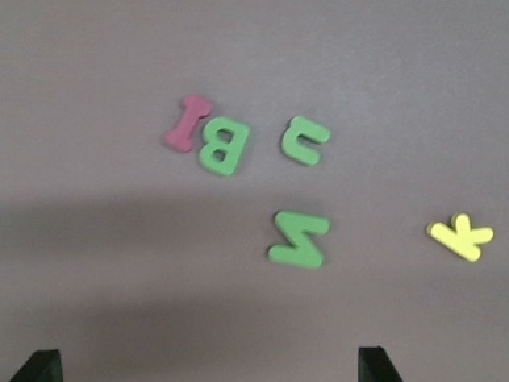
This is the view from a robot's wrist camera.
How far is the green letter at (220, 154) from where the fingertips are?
Close to 15.1 centimetres.
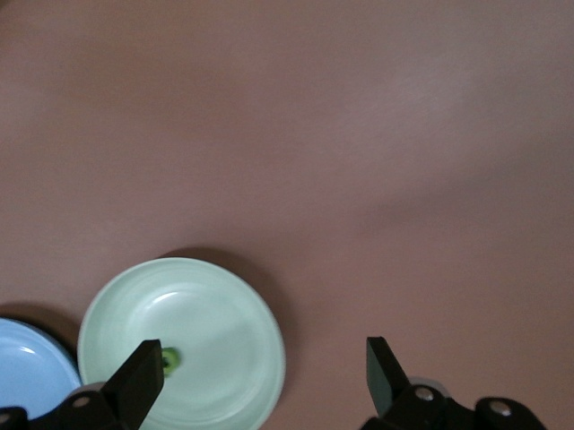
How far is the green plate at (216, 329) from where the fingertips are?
Close to 20.0 centimetres.
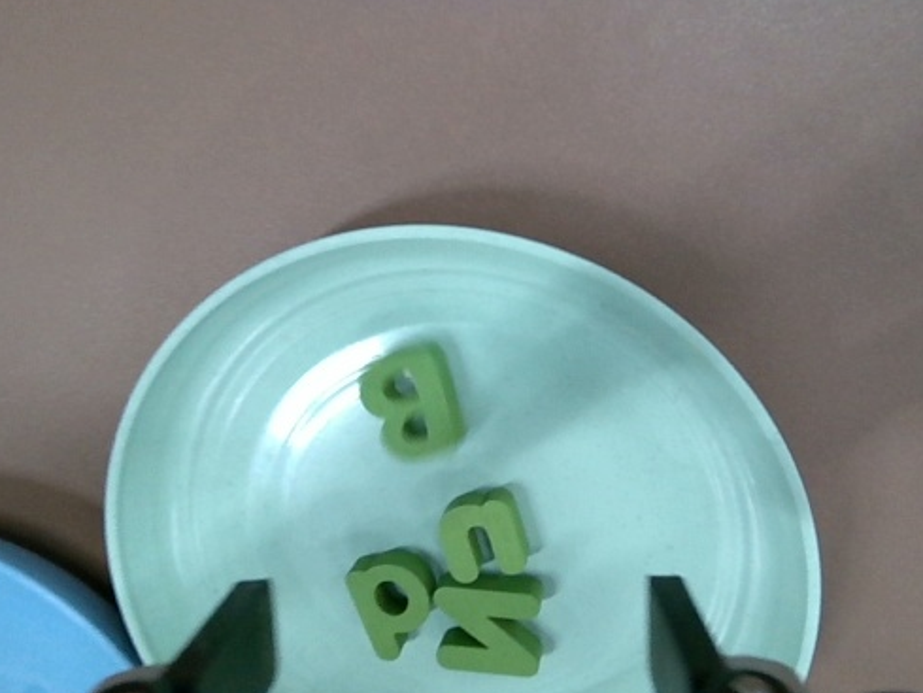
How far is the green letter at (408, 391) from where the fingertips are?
Close to 6.4 centimetres.
